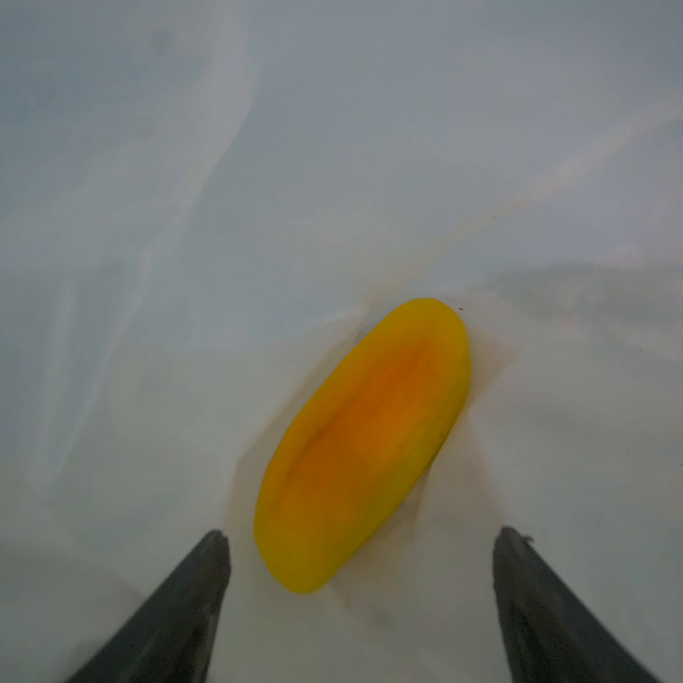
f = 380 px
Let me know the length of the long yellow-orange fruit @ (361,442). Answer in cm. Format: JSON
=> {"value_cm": 13.1}
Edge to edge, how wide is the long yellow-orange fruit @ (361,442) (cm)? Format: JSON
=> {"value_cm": 5.8}
